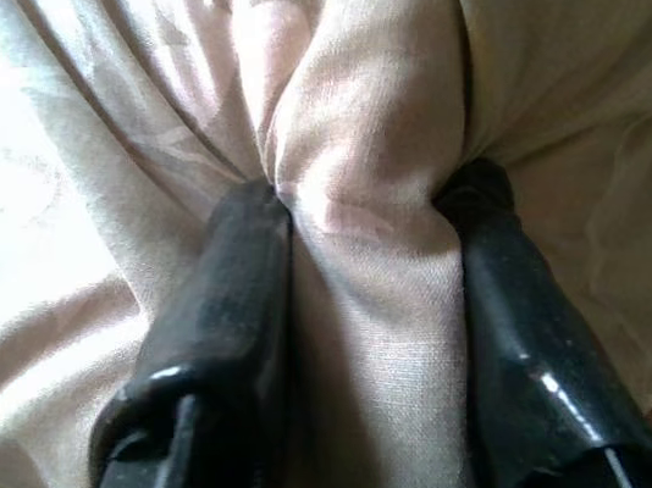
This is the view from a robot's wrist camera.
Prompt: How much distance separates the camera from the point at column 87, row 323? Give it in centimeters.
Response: About 8.5 centimeters from the camera.

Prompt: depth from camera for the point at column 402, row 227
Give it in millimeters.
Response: Estimated at 68 millimeters.

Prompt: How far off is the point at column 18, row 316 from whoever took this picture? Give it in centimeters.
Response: 8.8 centimeters from the camera.

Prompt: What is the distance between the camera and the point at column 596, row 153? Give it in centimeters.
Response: Roughly 10.1 centimeters from the viewpoint.

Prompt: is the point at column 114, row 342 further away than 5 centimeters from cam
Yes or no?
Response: yes

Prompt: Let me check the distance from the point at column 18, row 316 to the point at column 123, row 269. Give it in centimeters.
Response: Roughly 2.3 centimeters in a straight line.

